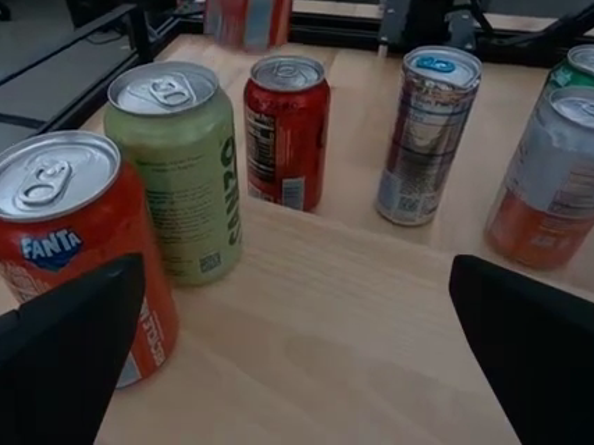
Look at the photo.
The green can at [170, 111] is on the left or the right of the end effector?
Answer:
Confirmed: left.
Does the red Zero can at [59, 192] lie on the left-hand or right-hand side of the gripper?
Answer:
Left, as far as I can tell.
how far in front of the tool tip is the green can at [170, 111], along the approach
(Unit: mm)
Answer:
The green can at [170, 111] is 111 mm ahead.
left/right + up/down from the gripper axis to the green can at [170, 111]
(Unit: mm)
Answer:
It's 53 mm left and 22 mm up.
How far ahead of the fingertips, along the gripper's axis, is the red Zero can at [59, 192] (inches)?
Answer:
2.4 in along the approach axis.
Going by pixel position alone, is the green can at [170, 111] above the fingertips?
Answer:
Yes.
